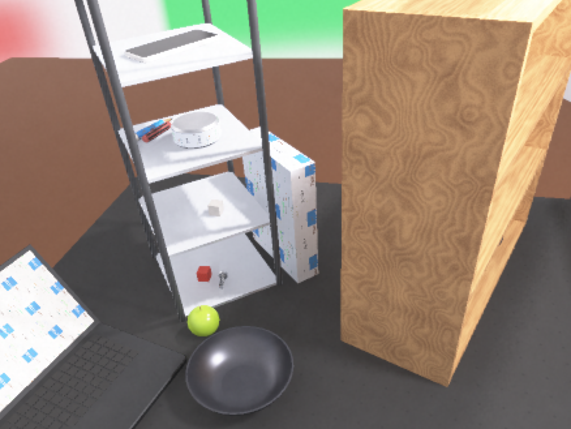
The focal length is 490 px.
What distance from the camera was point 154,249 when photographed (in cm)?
110.6

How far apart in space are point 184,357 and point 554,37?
0.882 m

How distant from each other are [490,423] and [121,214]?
3.229 ft

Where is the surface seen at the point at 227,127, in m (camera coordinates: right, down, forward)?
(-0.109, -0.161, 0.919)

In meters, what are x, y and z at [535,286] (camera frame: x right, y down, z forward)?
(0.494, 0.143, 0.966)

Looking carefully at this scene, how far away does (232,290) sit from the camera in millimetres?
1003

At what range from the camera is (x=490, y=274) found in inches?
38.69

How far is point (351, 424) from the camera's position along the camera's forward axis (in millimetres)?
740

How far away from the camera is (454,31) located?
0.514m

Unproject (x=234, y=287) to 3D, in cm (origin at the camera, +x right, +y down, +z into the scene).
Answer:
(-10.9, 15.4, 101.0)

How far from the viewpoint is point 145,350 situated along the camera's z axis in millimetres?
876

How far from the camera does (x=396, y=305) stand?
756mm

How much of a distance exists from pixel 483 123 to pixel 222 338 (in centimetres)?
55.5

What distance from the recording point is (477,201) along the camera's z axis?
23.29 inches

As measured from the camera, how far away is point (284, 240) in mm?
997
